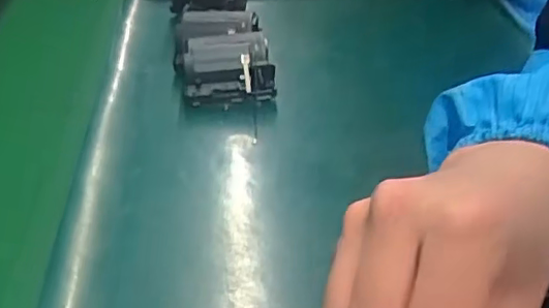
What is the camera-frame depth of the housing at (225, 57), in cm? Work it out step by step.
Opposite edges: (174, 65), (274, 65)
True span across the view ≈ 7.9 cm
Span in pixels = 274 - 174 = 100 px
Focal length ≈ 590 px
Distance from the camera = focal length × true span / span in pixels = 590 × 7.9 / 100 = 46.6 cm
